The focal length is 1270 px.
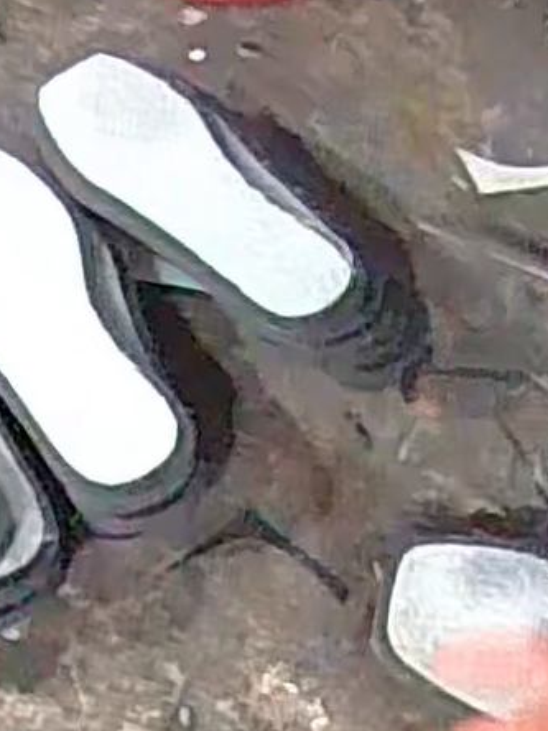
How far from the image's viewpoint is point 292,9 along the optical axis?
93.2 centimetres

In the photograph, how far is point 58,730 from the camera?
1.935 feet

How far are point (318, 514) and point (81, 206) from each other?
214 millimetres

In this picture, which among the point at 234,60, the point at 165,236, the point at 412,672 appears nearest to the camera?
the point at 412,672

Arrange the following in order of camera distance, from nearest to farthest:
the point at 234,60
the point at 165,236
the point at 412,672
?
1. the point at 412,672
2. the point at 165,236
3. the point at 234,60

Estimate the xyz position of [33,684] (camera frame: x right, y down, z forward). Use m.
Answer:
(-0.112, 0.149, 0.601)

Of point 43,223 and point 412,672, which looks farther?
point 43,223

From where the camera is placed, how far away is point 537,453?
0.672m

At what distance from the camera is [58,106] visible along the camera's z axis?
2.362 ft

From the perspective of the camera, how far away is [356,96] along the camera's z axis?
0.877 m

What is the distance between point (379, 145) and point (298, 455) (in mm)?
252

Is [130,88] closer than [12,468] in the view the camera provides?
No

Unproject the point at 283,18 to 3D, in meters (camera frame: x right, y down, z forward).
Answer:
(0.007, -0.255, 0.926)

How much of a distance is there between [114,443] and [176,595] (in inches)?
3.52

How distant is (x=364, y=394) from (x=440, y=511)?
0.086 m

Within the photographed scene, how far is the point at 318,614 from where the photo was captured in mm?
619

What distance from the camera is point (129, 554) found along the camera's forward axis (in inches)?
24.99

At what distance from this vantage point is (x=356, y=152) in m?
0.822

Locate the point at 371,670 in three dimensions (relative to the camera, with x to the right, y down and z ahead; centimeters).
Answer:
(4.6, 14.3, 59.8)

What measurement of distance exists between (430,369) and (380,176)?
6.31 inches

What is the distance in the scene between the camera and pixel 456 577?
593mm

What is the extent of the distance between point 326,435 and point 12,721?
8.49 inches

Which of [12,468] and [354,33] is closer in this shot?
[12,468]
